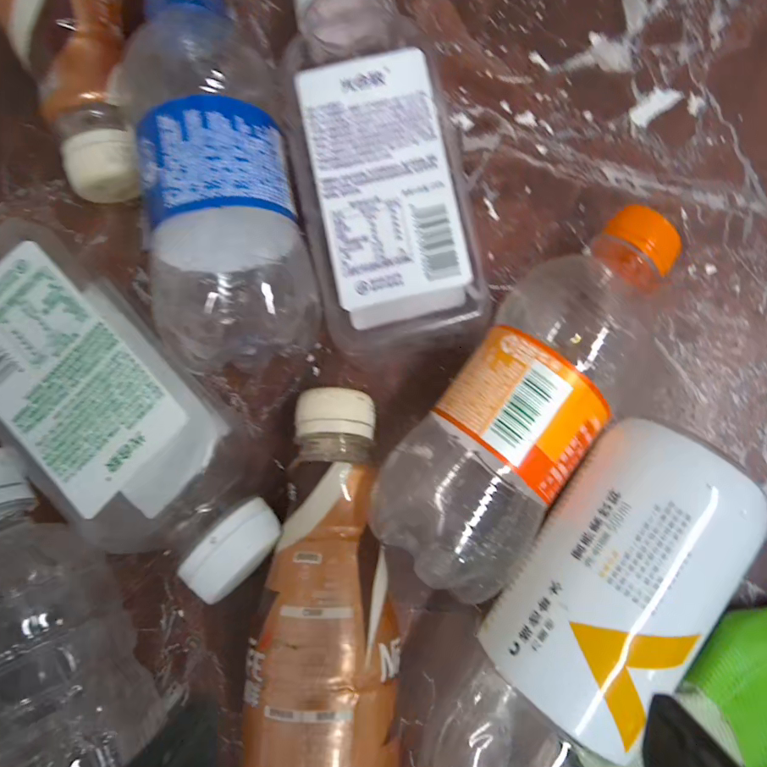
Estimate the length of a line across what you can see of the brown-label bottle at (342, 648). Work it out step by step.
Actual size ≈ 5.4 cm
Endpoints: (250, 648), (399, 649)
Size in pixels = √((399 - 250)² + (649 - 648)²) = 149 px
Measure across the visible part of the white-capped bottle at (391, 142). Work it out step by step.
Actual size ≈ 6.6 cm
Endpoints: (294, 161), (454, 130)
Size in pixels = √((454 - 294)² + (161 - 130)²) = 163 px
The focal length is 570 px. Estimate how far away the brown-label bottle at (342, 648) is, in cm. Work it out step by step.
Depth = focal length · actual size / size in pixels = 570 · 5.4 / 149 = 20.7 cm
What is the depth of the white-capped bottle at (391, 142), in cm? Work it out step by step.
Depth = focal length · actual size / size in pixels = 570 · 6.6 / 163 = 23.1 cm
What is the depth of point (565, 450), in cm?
20.7
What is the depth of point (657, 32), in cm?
27.7
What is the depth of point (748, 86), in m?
0.275
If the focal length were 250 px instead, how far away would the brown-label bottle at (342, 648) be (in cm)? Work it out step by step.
Depth = focal length · actual size / size in pixels = 250 · 5.4 / 149 = 9.1 cm
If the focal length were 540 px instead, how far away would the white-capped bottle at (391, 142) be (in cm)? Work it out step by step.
Depth = focal length · actual size / size in pixels = 540 · 6.6 / 163 = 21.9 cm
